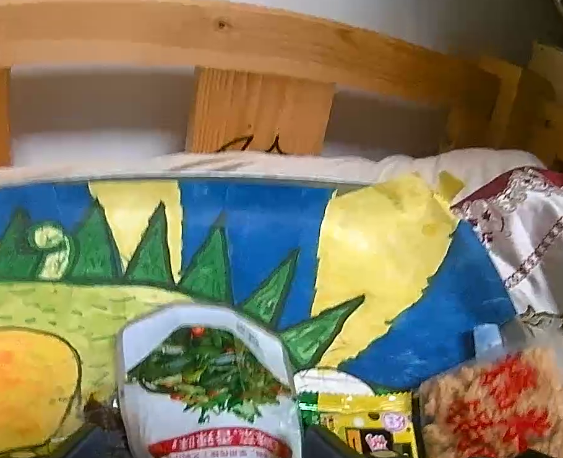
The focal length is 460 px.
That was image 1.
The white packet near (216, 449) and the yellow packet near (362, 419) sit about 7.8 centimeters from each other.
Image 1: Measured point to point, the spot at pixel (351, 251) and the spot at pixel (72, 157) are 23.2 centimeters apart.
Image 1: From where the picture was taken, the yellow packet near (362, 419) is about 19.5 centimeters away.
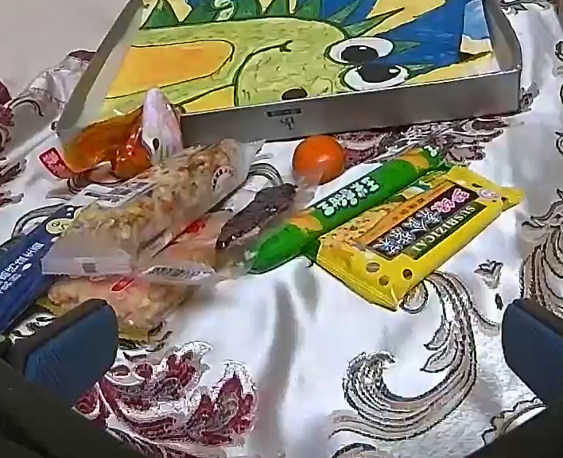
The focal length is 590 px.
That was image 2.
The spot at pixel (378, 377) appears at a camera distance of 24.9 centimeters.
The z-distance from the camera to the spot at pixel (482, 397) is 22.8 centimeters.
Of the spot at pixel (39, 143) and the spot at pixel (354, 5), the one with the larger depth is the spot at pixel (354, 5).
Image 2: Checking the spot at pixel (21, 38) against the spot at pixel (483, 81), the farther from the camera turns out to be the spot at pixel (21, 38).
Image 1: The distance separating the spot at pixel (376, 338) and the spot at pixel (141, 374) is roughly 13.2 centimeters.
